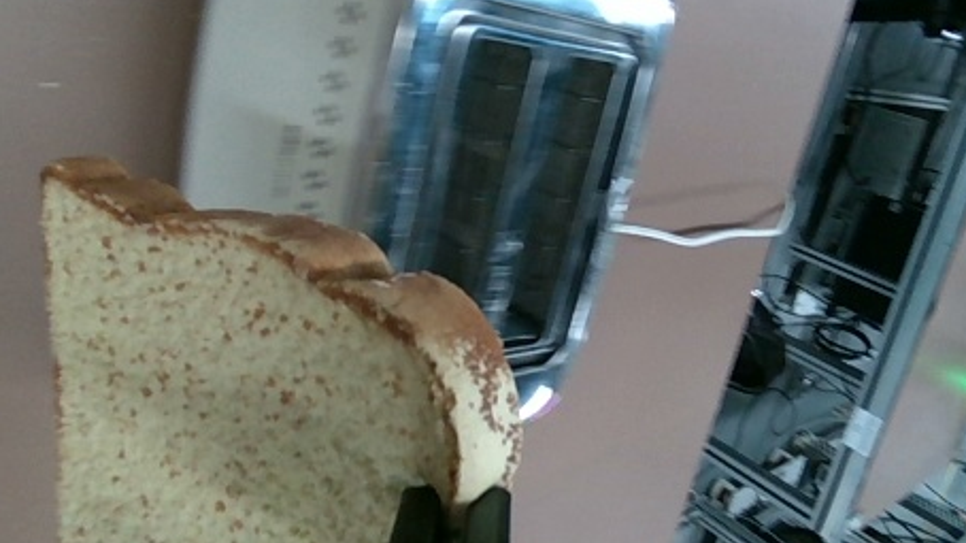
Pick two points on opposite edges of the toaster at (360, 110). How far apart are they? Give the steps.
Real size ~ 21.8 cm
Edge pixels: (197, 69), (630, 179)
Size in the image = sqrt((630 - 197)**2 + (179 - 69)**2) = 447 px
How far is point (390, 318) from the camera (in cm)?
14.7
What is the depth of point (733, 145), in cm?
79.1
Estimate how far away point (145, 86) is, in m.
0.405
